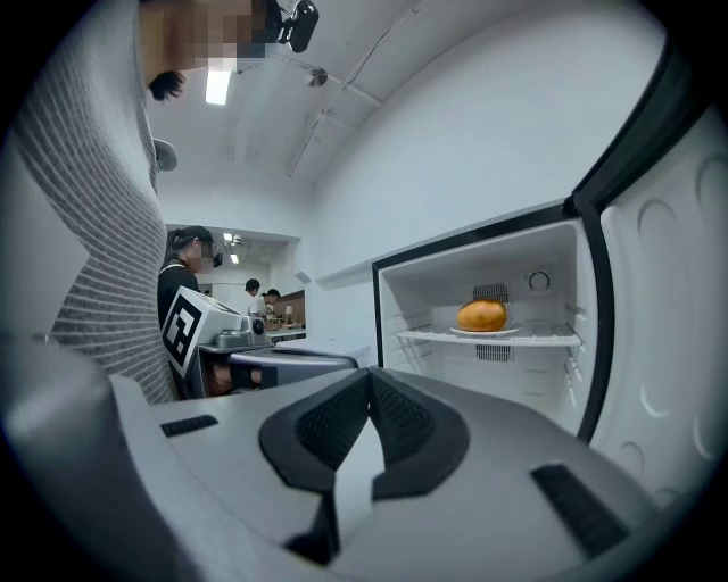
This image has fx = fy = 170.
The straight-line distance between the spot at pixel [248, 260] and the small pale plate at [484, 332] is 5.03 meters.
The depth of the spot at pixel [248, 260] exceeds that of the small pale plate at [484, 332] by 3.70 meters.
The range from the camera to the spot at pixel [243, 377] is 0.11 meters.
